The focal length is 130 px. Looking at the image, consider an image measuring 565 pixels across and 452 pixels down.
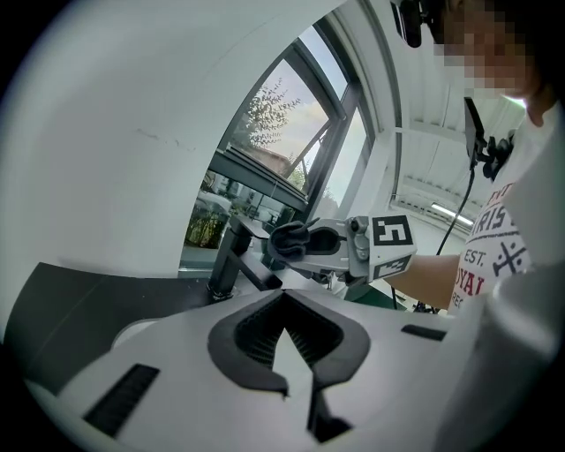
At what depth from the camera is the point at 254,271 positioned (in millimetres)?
212

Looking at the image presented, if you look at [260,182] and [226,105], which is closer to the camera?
[226,105]

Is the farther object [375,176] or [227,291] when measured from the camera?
[375,176]

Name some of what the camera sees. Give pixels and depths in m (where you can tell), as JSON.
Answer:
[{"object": "bunched cloth", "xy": [287, 236], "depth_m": 0.190}, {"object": "faucet", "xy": [232, 257], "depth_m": 0.235}, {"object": "window", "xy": [264, 149]}]

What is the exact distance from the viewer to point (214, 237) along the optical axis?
2.437ft

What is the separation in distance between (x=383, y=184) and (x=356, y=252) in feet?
9.313

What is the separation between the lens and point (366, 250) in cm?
17.2

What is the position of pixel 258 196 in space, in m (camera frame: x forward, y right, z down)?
(0.803, -0.148, -0.171)

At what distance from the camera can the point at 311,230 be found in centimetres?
23.4

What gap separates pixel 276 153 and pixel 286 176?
0.171 meters

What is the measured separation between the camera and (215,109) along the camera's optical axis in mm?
199

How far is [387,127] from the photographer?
1324mm

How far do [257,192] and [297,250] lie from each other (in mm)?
665

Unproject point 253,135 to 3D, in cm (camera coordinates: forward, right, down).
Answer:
(60.9, -14.7, -45.9)

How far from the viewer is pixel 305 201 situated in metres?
0.955

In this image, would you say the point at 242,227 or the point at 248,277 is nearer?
the point at 248,277

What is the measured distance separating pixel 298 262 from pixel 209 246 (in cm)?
72.5

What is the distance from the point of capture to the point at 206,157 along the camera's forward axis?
230mm
